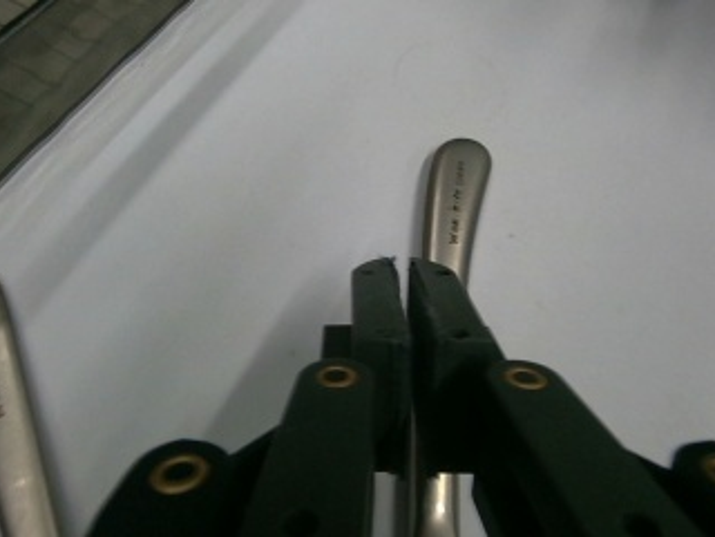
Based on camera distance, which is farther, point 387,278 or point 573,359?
point 573,359

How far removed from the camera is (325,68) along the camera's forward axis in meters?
0.16

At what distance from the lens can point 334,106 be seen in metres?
0.16

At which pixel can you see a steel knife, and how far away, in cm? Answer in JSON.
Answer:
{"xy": [454, 191], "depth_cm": 14.4}

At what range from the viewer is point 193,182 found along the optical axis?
137 mm

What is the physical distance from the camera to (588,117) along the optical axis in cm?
16.9

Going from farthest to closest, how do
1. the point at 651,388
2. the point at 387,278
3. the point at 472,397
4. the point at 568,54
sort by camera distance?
the point at 568,54 > the point at 651,388 > the point at 387,278 > the point at 472,397

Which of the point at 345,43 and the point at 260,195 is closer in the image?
the point at 260,195

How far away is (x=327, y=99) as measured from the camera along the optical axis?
15.7 cm

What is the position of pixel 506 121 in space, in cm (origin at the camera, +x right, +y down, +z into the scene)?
(5.0, -4.9, 16.3)

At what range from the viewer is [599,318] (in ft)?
0.44

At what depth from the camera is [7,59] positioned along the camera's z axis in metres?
0.11

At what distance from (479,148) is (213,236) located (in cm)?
8.5

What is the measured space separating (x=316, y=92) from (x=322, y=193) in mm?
39

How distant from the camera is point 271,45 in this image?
0.16 metres

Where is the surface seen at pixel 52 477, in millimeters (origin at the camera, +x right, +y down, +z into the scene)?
(-64, 44, 101)

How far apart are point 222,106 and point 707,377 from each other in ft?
0.53

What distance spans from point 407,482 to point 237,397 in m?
0.04
